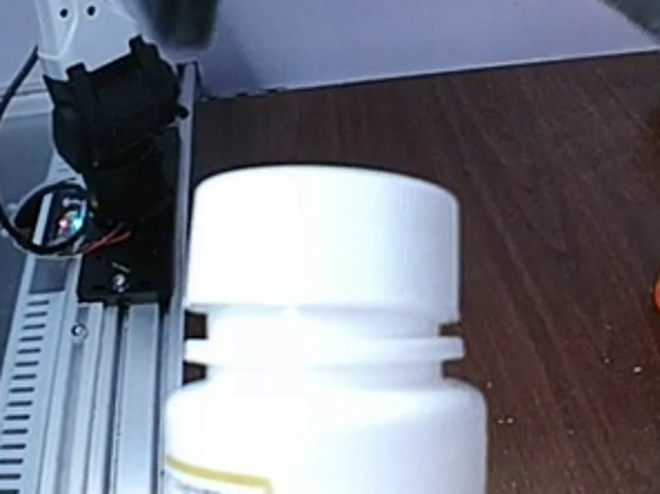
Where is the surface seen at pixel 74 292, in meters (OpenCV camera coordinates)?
(-0.187, 0.037, 0.535)

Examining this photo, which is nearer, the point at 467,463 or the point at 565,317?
the point at 467,463

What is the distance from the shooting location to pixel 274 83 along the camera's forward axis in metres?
0.751

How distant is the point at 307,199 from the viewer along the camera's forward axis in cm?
6.8

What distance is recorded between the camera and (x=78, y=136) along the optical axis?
0.478 m

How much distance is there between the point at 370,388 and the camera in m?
0.066

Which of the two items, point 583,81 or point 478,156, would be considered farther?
point 583,81

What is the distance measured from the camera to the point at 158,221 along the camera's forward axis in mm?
567

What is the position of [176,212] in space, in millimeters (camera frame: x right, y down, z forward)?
(-121, -26, 588)

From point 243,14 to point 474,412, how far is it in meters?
0.676

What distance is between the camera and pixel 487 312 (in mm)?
505

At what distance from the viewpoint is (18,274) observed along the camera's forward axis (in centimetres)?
54.9

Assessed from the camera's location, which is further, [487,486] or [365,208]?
[487,486]

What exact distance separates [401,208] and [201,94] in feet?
2.293

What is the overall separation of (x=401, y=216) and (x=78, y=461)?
1.379 ft

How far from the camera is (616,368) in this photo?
1.520 ft

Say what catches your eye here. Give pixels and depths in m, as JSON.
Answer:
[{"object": "bottle", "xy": [318, 435], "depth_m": 0.063}]
